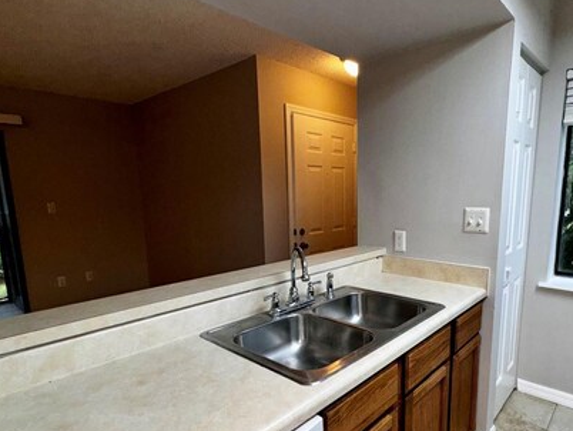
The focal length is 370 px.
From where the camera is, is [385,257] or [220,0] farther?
[385,257]

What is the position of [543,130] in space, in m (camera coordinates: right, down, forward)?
(1.49, -0.48, 2.00)

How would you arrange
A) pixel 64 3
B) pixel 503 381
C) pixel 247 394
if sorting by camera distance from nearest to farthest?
pixel 247 394, pixel 503 381, pixel 64 3

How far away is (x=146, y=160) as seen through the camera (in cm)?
483

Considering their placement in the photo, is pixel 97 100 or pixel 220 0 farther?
pixel 97 100

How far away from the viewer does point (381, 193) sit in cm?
206

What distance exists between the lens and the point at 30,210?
4.35 meters

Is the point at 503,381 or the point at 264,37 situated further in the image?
the point at 264,37

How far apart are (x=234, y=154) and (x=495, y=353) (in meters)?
2.55

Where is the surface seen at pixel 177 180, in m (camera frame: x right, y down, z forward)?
(-1.13, -0.34, 4.23)

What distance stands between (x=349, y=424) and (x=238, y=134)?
2.73m

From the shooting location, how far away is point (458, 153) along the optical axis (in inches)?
67.7

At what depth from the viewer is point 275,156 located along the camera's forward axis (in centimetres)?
319

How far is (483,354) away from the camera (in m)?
1.68

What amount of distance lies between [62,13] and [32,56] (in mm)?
1029

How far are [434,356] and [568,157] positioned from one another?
61.6 inches

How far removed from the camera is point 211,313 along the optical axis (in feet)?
4.39

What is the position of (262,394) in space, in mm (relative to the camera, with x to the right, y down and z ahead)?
(-53, 445, 874)

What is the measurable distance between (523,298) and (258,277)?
1.74 metres

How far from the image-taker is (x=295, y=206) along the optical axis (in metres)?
3.30

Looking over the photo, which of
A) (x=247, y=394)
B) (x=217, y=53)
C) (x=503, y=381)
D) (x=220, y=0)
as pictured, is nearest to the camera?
(x=247, y=394)

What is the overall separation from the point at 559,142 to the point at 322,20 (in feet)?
4.87

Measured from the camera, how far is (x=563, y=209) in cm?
203
